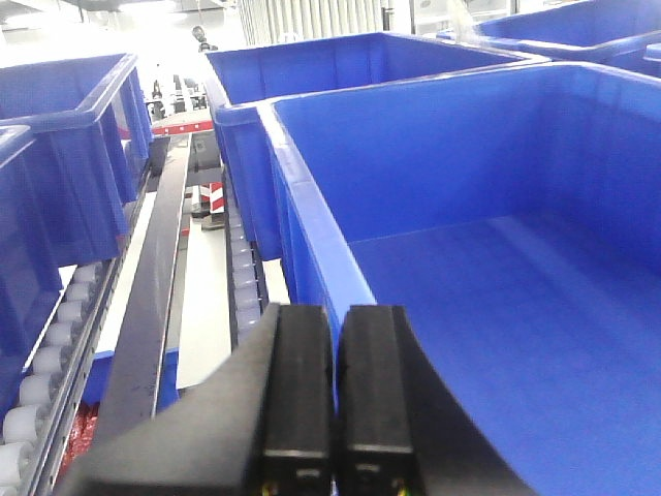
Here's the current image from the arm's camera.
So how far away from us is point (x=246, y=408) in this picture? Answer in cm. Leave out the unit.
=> 7.9
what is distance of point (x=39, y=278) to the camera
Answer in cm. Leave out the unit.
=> 48.1
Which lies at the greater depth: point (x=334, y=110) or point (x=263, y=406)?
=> point (x=334, y=110)
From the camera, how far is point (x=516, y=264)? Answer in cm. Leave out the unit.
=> 47.7
